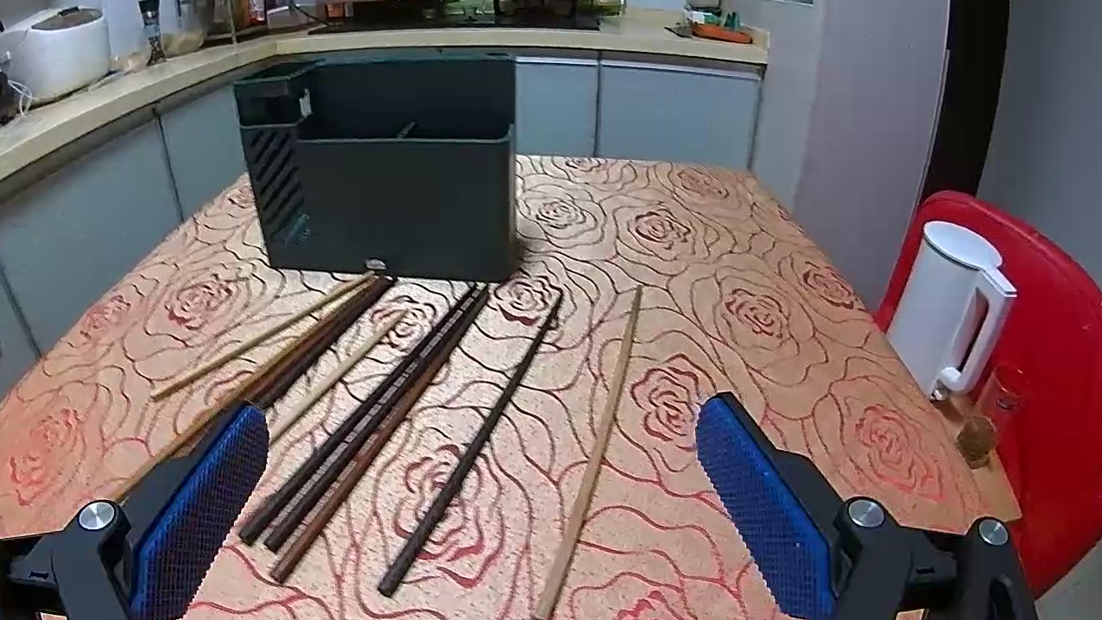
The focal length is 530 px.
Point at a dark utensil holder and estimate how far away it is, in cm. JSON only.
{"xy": [394, 199], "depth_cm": 38.5}
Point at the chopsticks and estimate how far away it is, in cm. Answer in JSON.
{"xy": [399, 406], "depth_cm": 29.4}
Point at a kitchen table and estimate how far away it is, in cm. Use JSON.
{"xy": [728, 243], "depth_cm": 45.4}
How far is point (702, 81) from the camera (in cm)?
108.7
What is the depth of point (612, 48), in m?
1.09
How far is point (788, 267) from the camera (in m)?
0.42
